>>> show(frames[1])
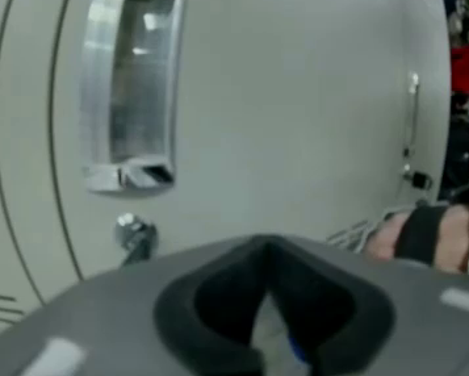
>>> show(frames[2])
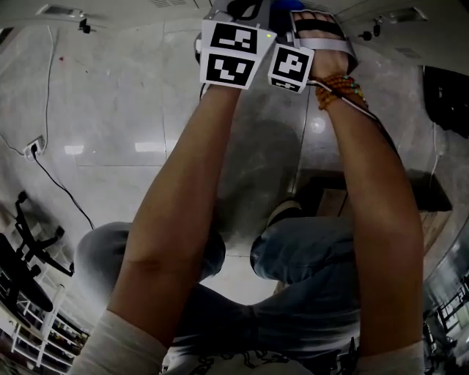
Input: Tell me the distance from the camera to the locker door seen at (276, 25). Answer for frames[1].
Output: Approx. 3.3 in.
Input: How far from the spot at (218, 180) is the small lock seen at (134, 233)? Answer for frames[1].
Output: Approx. 2.0 in.
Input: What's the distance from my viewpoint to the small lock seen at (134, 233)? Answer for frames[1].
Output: Approx. 3.8 in.
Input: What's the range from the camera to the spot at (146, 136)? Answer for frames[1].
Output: Approx. 3.3 in.
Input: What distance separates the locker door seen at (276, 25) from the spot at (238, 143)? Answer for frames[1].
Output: Approx. 2.8 in.
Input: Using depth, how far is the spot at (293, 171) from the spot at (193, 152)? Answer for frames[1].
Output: Approx. 2.5 in.
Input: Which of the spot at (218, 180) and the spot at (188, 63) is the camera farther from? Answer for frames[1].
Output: The spot at (218, 180).
